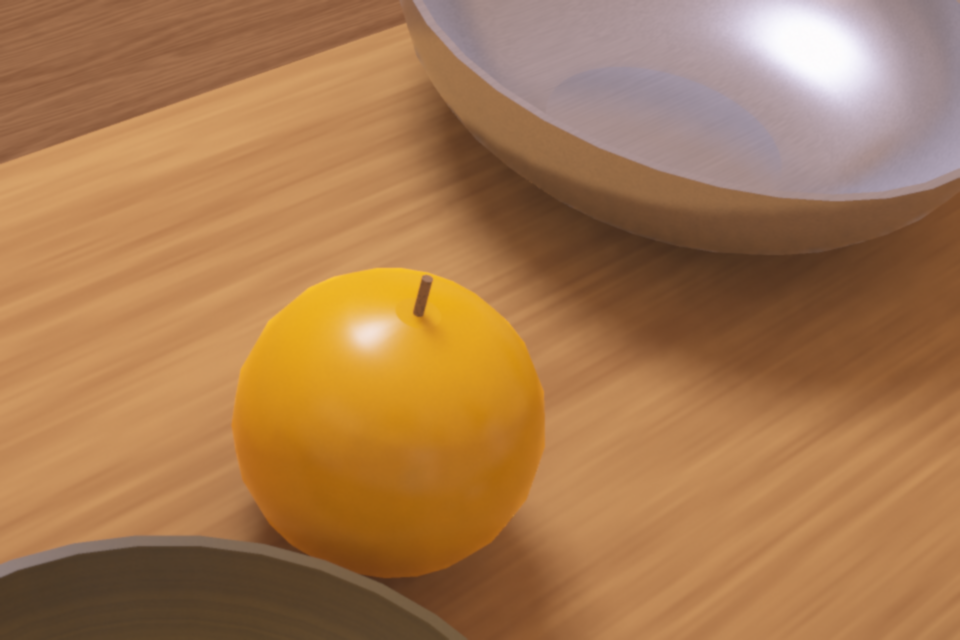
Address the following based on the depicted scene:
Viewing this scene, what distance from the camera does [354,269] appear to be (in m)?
0.544

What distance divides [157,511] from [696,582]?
0.133m

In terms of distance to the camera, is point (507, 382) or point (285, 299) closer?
point (507, 382)

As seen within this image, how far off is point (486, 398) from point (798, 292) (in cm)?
18.7

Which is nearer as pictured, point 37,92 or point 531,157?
point 531,157

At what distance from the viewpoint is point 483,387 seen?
0.423 metres

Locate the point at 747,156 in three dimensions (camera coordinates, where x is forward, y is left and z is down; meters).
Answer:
(0.626, -0.087, -0.053)

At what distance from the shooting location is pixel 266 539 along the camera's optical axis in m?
0.459

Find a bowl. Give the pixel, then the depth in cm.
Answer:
[712,111], 64.3 cm

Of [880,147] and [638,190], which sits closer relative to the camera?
[638,190]

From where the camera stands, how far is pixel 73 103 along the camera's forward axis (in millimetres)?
1999

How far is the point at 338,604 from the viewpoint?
0.411m

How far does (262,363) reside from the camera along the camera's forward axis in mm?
431

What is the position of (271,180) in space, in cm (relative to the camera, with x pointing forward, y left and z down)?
(56.7, 6.1, -4.1)

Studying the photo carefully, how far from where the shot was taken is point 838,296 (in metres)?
0.585

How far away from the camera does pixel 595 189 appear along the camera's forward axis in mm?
532

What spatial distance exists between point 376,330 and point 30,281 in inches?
5.11

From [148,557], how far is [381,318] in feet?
0.236
